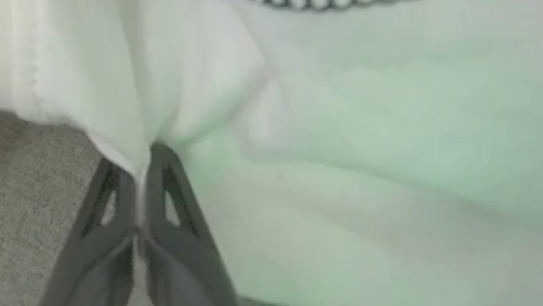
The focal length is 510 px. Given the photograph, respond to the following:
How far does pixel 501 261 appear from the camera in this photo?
0.125 meters

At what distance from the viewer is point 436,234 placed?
12.3cm

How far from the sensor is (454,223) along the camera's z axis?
123 mm

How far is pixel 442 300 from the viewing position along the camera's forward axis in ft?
0.425

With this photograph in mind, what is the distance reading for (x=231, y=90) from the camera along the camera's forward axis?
0.109 m

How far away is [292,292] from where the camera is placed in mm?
128

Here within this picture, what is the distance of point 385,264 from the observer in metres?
0.126

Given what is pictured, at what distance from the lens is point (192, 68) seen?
0.110 metres

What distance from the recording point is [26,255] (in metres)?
0.130
